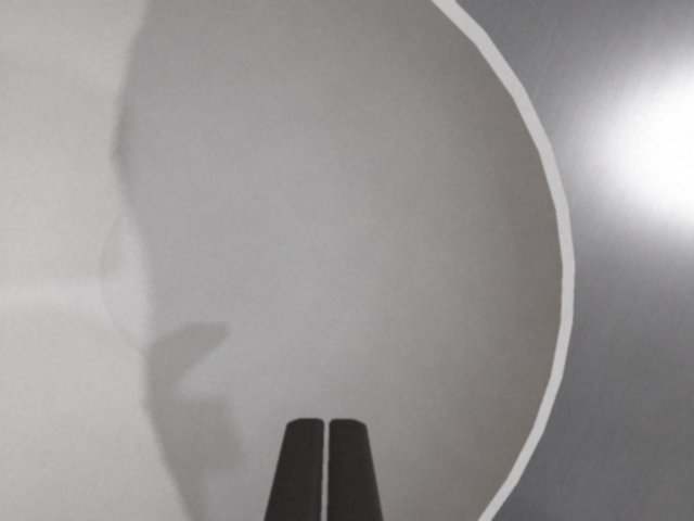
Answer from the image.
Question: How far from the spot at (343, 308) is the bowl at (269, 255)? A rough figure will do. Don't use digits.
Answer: one inch

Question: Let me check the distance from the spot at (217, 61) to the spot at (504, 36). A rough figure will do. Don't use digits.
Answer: four inches

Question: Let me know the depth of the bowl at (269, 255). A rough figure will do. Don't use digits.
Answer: six inches

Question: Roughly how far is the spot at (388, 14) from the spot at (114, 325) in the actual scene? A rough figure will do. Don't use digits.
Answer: four inches

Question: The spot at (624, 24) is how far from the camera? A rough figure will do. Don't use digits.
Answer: seven inches

